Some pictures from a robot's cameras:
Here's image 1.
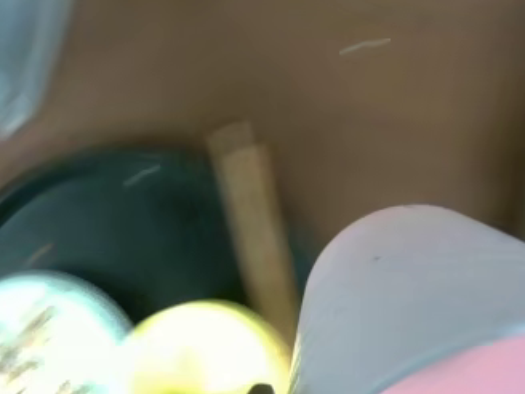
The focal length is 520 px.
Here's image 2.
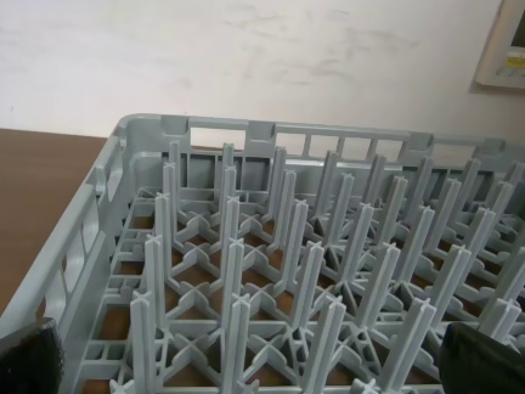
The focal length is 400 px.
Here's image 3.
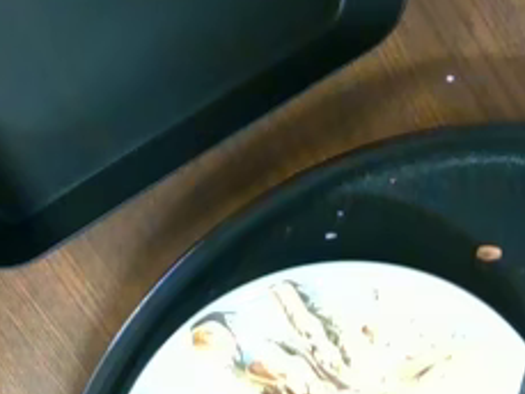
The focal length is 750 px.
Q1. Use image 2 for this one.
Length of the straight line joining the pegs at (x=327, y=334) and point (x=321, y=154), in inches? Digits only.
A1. 15.6

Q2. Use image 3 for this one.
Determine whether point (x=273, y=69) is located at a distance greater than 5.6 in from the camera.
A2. yes

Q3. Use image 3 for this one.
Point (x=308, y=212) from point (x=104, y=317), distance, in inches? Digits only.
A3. 3.7

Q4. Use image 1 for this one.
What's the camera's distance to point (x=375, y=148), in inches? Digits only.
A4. 15.2

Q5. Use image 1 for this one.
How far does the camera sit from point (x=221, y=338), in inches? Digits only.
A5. 15.6

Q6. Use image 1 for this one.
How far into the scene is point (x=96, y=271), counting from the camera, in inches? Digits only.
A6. 16.7

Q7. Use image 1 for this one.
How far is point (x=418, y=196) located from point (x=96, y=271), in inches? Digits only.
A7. 10.2

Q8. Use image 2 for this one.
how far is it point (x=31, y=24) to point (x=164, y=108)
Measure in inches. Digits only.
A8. 8.3

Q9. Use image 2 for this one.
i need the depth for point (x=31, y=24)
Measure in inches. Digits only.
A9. 20.8

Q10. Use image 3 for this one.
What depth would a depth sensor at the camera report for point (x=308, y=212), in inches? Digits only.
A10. 12.1

